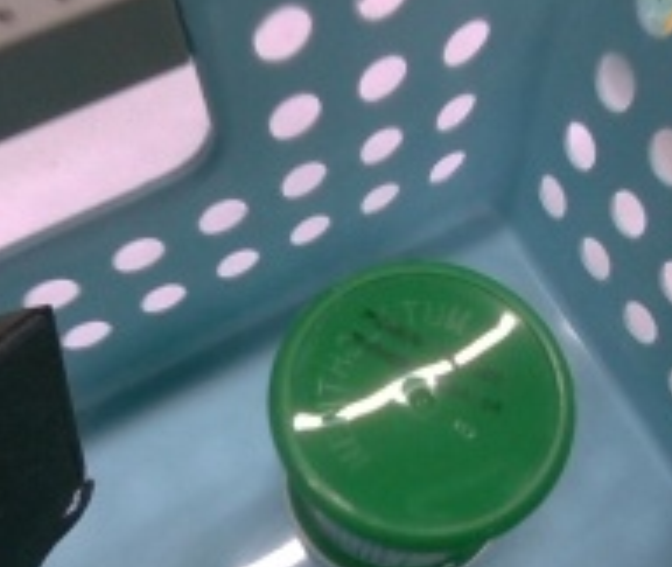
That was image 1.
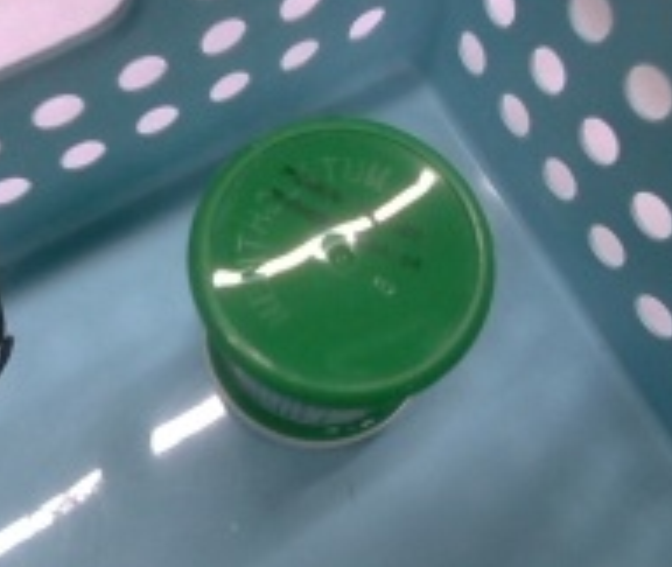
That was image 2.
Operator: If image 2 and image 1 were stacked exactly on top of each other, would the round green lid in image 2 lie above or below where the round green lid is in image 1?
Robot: above
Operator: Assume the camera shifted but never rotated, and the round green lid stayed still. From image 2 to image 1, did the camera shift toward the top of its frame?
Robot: yes
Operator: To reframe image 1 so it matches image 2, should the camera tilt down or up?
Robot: down
